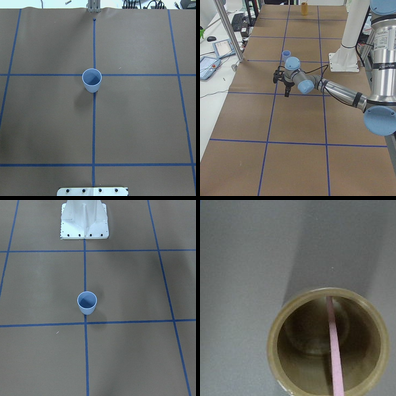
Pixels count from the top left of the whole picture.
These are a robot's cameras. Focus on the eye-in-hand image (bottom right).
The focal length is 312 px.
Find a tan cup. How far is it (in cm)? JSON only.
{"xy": [279, 361], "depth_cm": 21.8}
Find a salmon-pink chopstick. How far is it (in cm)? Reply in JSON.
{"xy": [336, 382], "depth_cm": 19.8}
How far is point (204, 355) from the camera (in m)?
0.332
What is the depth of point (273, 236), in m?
0.322
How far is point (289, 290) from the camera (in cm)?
32.9
